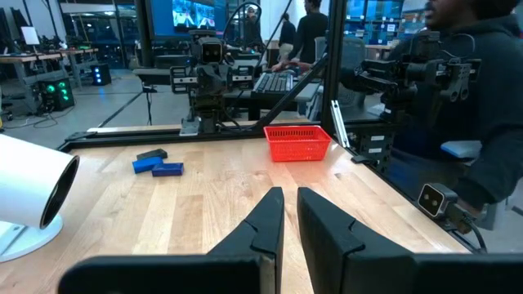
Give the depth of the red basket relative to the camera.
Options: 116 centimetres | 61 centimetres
61 centimetres
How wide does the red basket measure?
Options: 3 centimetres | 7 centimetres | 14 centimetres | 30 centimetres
14 centimetres
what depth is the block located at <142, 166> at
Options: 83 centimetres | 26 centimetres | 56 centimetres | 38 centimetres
56 centimetres
